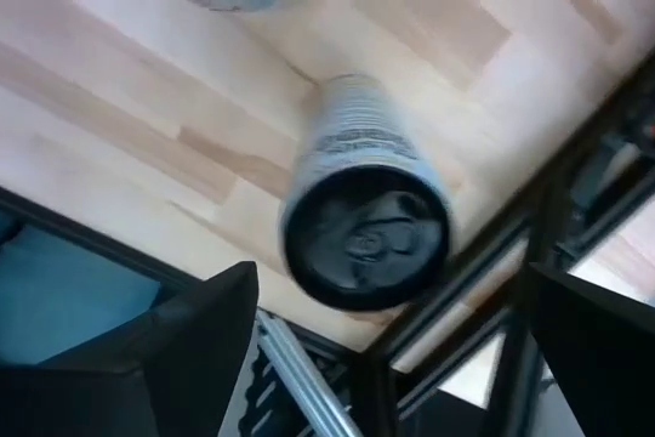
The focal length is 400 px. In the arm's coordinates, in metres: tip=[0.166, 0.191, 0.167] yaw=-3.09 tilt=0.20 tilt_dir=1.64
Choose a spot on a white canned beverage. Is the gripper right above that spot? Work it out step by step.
White canned beverage: at (365, 222)
Spot straight below the gripper: (393, 224)
Error right in the image ~ -0.010 m
Error up in the image ~ 0.002 m
Image right, in the arm's axes = (cos(yaw), sin(yaw)) = (cos(-3.09), sin(-3.09)) = (-0.999, -0.052)
Image up, in the arm's axes = (-sin(yaw), cos(yaw)) = (0.052, -0.999)
Move = error right * image right + error up * image up = -0.010 * (-0.999, -0.052) + 0.002 * (0.052, -0.999) = (0.010, -0.001) m
New position = tip + move = (0.166, 0.191) + (0.010, -0.001) = (0.176, 0.190) m
Distance to move = sqrt(0.010**2 + (-0.001)**2) = 0.010 m
Lined up (within 0.02 m)? 0.010 < 0.02, so yes
